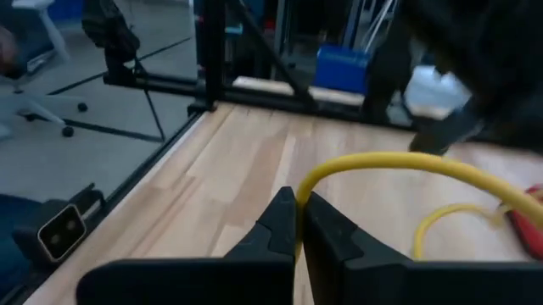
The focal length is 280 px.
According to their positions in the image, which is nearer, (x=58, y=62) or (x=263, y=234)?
(x=263, y=234)

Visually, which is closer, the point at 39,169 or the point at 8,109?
the point at 39,169

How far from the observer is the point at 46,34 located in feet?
5.844

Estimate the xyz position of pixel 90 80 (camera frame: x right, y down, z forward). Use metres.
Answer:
(-1.743, -0.708, 2.601)

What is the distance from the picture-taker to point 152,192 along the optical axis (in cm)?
37.0

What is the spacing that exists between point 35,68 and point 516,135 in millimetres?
2351

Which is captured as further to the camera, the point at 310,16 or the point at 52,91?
the point at 310,16

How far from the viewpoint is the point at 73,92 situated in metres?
2.418

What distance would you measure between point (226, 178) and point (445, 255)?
0.984ft

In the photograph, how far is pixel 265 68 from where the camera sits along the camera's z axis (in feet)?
8.265

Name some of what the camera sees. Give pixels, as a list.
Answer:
- yellow cord [399, 163]

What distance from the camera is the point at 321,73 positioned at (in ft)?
6.463

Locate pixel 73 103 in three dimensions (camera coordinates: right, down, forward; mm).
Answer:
(-1632, -412, 2226)

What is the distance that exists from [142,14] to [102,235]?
5815 mm

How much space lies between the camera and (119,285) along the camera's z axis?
0.035 metres

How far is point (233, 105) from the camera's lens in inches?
24.55

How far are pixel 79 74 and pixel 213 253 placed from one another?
314.3cm

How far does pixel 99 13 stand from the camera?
58.4 cm
